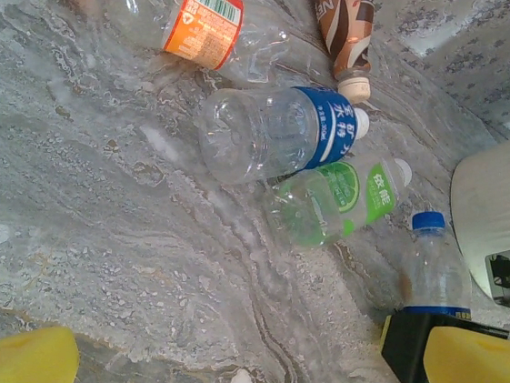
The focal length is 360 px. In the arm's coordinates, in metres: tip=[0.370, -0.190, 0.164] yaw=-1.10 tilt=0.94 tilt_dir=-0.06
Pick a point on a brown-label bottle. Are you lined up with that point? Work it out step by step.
Brown-label bottle: at (345, 16)
Going straight down, the gripper lands at: (108, 337)
Gap right in the image ≈ 0.180 m
Gap up in the image ≈ 0.303 m
Image right, in the arm's axes = (cos(yaw), sin(yaw)) = (cos(-1.10), sin(-1.10)) = (0.454, -0.891)
Image up, in the arm's axes = (-sin(yaw), cos(yaw)) = (0.891, 0.454)
Move = gap right × image right + gap up × image up = 0.180 × (0.454, -0.891) + 0.303 × (0.891, 0.454) = (0.352, -0.023) m
New position = tip + move = (0.370, -0.190) + (0.352, -0.023) = (0.722, -0.213) m
Distance to move = √(0.352² + (-0.023)²) = 0.353 m
Lined up (within 0.02 m)? 0.353 ≥ 0.02, so no
